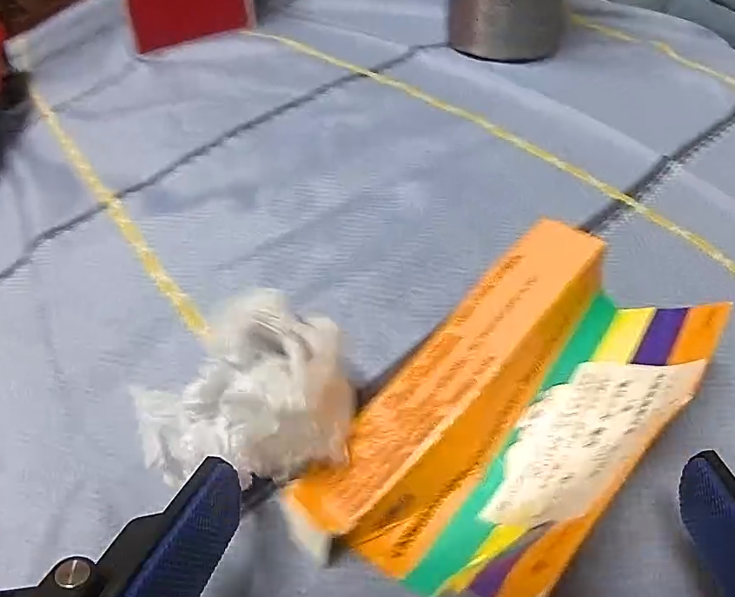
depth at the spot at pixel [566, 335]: 0.139 meters
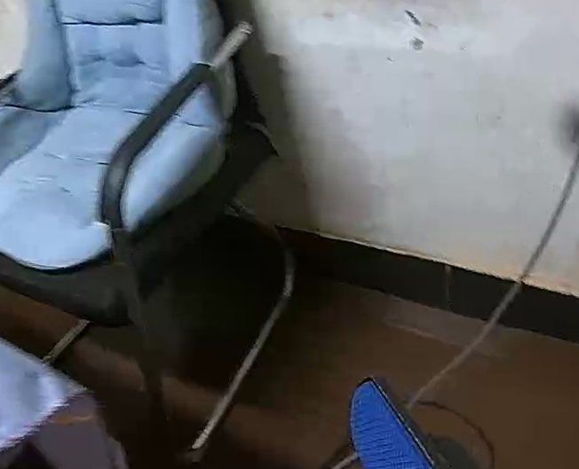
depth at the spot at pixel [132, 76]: 0.940 meters
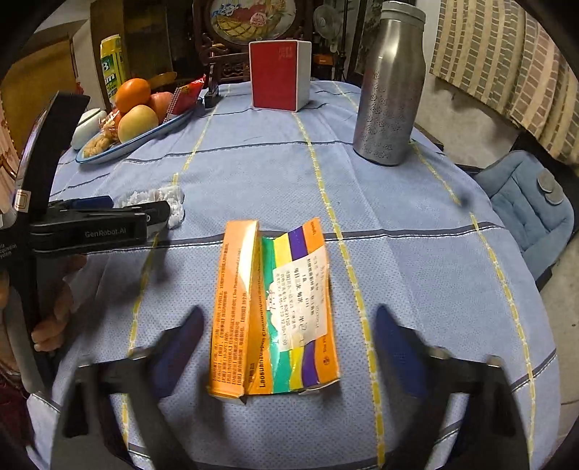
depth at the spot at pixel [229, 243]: 0.131 meters
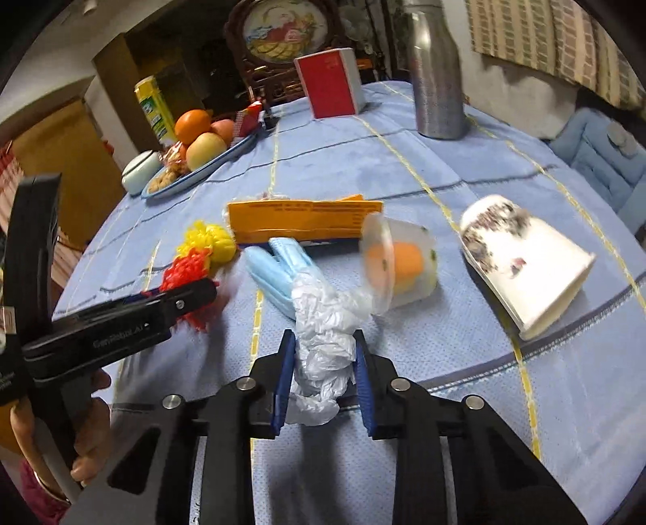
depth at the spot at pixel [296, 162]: 0.314 meters
